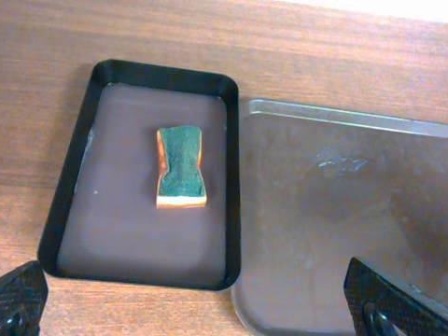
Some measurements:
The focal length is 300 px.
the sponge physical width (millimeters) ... 46
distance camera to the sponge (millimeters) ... 329
